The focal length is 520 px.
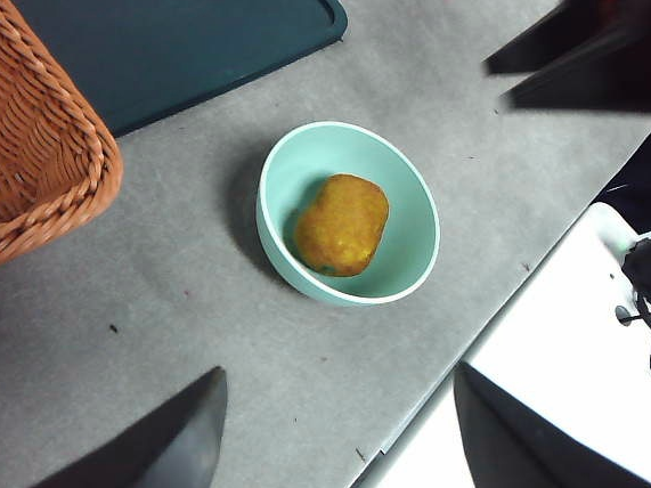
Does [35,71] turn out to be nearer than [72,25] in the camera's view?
Yes

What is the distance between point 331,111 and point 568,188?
25.0cm

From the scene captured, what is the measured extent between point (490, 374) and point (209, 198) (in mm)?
230

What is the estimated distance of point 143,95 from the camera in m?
0.34

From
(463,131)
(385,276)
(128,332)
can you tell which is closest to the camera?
(128,332)

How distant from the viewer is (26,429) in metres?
0.25

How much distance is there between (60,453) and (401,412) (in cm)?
19.2

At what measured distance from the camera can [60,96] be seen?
0.25 m

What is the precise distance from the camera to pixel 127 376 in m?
0.27

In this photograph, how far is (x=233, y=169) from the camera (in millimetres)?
352

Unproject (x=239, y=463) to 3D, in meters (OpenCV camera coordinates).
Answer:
(-0.046, 0.118, 0.279)

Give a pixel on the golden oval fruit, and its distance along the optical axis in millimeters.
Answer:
[342,222], 314 millimeters

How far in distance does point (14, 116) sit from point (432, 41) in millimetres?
369

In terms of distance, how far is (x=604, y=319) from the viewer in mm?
438

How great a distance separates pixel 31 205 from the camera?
0.916ft

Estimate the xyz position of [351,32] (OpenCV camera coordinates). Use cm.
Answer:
(2.3, -18.4, 45.4)

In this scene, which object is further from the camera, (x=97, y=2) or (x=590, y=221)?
(x=590, y=221)

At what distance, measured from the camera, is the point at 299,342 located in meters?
0.32
